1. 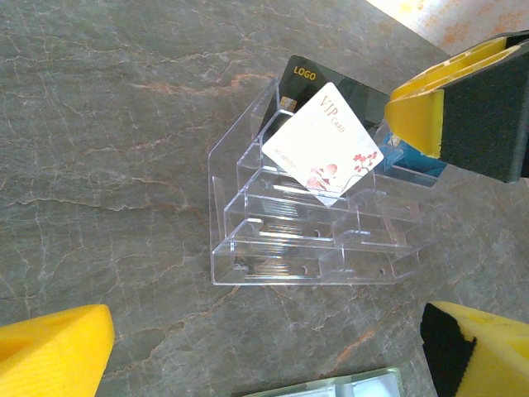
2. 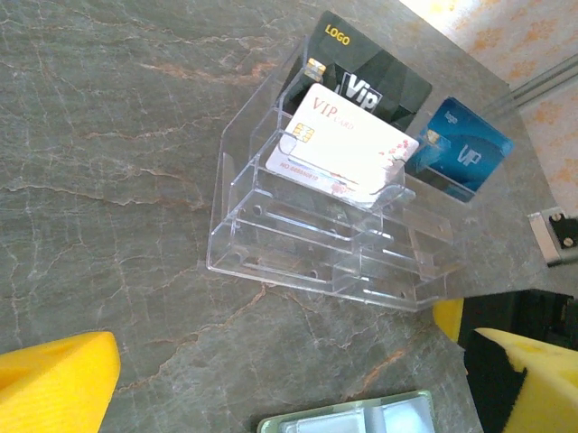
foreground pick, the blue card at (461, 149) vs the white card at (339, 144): white card
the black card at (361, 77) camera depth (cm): 19.1
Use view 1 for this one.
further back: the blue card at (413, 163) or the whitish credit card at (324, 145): blue card
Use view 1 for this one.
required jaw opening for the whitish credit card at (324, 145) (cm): 5.4
